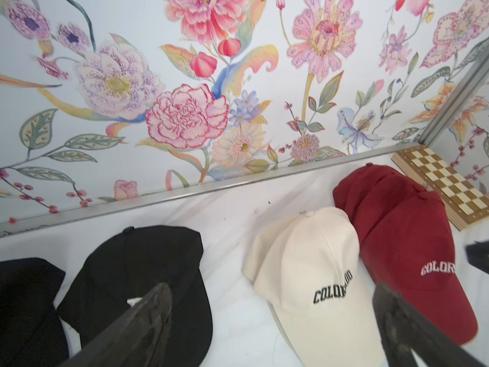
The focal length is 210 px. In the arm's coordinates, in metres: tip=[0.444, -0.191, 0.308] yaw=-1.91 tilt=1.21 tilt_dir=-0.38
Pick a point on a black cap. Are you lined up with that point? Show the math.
Black cap: at (148, 256)
Where the gripper would land if lowered vertically: (253, 354)
Gap right in the image ≈ -0.161 m
Gap up in the image ≈ 0.098 m
Image right, in the arm's axes = (cos(yaw), sin(yaw)) = (cos(-1.91), sin(-1.91)) = (-0.333, -0.943)
Image up, in the arm's axes = (-sin(yaw), cos(yaw)) = (0.943, -0.333)
Move = gap right × image right + gap up × image up = -0.161 × (-0.333, -0.943) + 0.098 × (0.943, -0.333) = (0.146, 0.119) m
Goal = tip + move = (0.444, -0.191) + (0.146, 0.119) = (0.590, -0.072) m
Distance to move = √(0.146² + 0.119²) = 0.188 m
Lined up (within 0.02 m)? 0.188 ≥ 0.02, so no
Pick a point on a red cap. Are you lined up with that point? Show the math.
Red cap: at (396, 214)
Where the gripper would land if lowered vertically: (253, 354)
Gap right in the image ≈ 0.237 m
Gap up in the image ≈ 0.172 m
Image right, in the arm's axes = (cos(yaw), sin(yaw)) = (cos(-1.91), sin(-1.91)) = (-0.333, -0.943)
Image up, in the arm's axes = (-sin(yaw), cos(yaw)) = (0.943, -0.333)
Move = gap right × image right + gap up × image up = 0.237 × (-0.333, -0.943) + 0.172 × (0.943, -0.333) = (0.083, -0.281) m
Goal = tip + move = (0.444, -0.191) + (0.083, -0.281) = (0.527, -0.472) m
Distance to move = √(0.083² + (-0.281)²) = 0.293 m
Lined up (within 0.02 m)? 0.293 ≥ 0.02, so no
